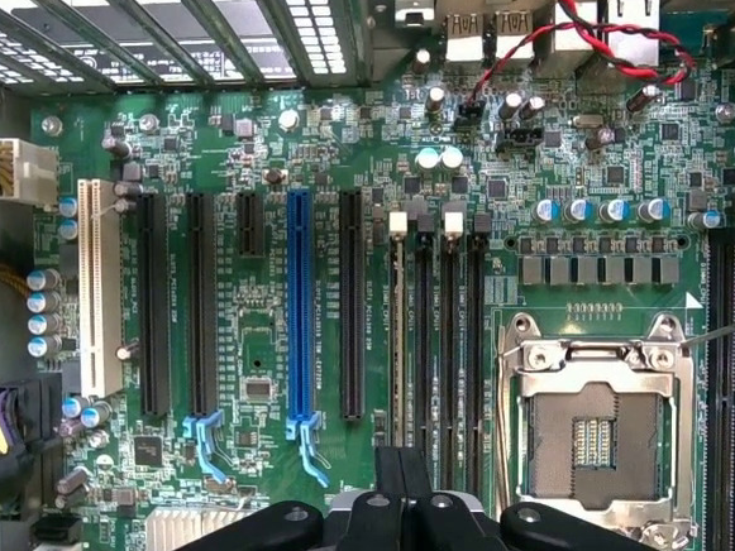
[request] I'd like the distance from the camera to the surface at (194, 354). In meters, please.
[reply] Roughly 0.199 m from the viewpoint.
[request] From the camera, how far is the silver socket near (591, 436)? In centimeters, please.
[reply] 19.7 cm from the camera.
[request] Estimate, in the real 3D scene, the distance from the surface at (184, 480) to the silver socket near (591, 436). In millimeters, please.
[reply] About 167 mm, straight-line.
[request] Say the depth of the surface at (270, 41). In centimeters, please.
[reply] 20.2 cm.
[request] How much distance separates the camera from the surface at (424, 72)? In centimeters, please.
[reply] I'd estimate 19.8 cm.
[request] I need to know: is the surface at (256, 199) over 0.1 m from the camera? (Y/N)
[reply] Y
